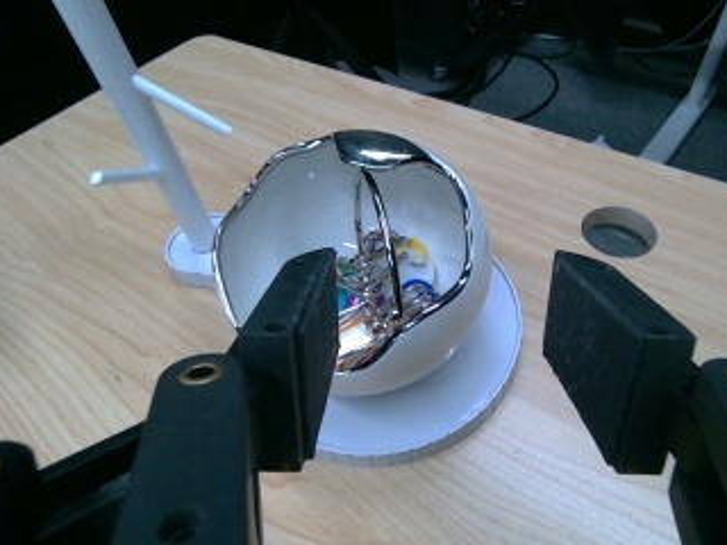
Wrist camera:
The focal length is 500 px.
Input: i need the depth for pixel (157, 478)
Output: 53 mm
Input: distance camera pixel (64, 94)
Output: 1065 mm
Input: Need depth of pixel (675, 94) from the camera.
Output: 1443 mm
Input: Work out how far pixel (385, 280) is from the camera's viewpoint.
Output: 271 mm
